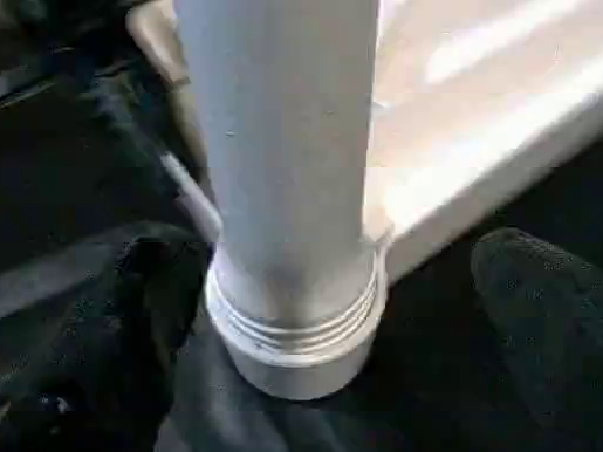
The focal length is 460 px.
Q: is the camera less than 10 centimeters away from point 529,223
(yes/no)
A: no
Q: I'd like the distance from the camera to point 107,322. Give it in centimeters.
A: roughly 6.9 centimeters
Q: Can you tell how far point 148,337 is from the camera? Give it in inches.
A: roughly 2.9 inches
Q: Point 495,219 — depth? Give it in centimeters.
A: roughly 20.9 centimeters
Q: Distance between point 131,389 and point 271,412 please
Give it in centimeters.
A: roughly 9.0 centimeters
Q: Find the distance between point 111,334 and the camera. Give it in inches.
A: roughly 2.7 inches
